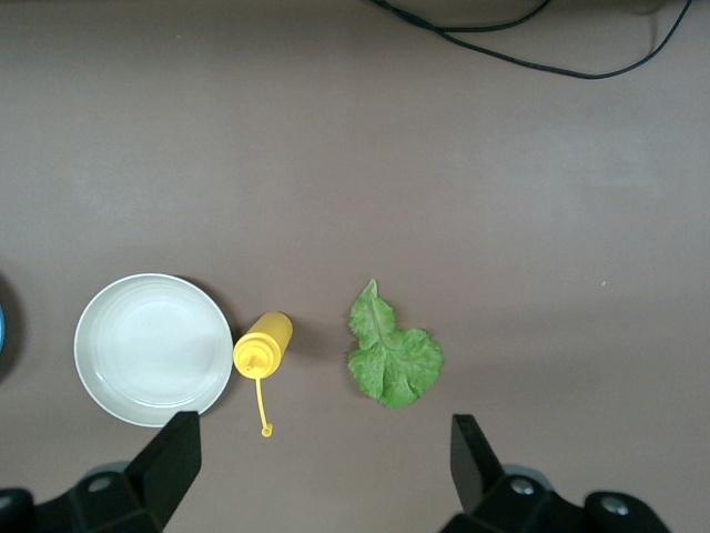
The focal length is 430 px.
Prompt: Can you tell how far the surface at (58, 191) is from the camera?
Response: 547 millimetres

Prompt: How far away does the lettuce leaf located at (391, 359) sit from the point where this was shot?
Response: 565 millimetres

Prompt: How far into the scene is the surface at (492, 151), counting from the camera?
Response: 564 millimetres

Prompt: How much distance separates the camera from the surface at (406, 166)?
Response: 561 millimetres

